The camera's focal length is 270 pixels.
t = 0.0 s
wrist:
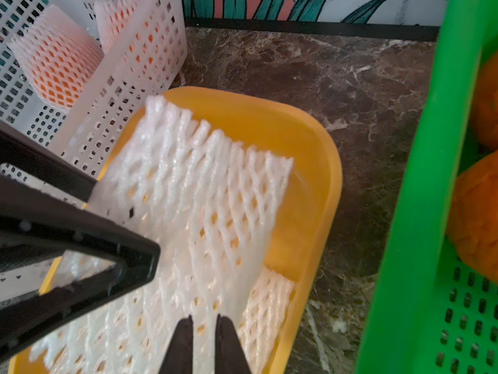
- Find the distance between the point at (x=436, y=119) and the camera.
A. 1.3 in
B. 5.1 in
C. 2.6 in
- B
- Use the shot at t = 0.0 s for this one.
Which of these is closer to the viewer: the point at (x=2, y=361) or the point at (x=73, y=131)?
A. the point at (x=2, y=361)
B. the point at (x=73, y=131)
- A
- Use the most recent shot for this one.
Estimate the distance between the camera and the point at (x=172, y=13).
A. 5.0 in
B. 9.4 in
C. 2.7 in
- B
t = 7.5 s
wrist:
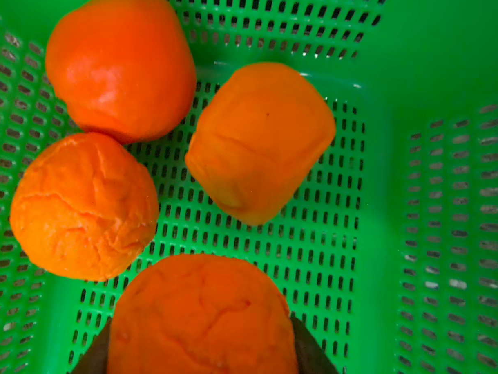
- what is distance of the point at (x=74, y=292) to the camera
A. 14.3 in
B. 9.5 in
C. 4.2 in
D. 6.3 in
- D
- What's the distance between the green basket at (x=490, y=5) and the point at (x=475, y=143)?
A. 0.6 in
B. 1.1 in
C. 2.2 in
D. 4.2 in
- C
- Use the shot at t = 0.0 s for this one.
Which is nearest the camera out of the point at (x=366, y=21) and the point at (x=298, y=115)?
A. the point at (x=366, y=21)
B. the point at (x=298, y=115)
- B
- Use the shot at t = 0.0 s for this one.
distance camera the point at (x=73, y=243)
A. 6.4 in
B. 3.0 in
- B
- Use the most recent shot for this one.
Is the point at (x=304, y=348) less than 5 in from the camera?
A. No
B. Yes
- B
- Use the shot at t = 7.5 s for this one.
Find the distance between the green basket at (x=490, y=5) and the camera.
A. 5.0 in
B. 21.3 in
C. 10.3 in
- A
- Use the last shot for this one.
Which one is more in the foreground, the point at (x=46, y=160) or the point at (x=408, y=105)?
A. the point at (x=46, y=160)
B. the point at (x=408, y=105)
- A
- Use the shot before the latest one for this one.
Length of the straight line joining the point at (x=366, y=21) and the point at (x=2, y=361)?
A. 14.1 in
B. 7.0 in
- A
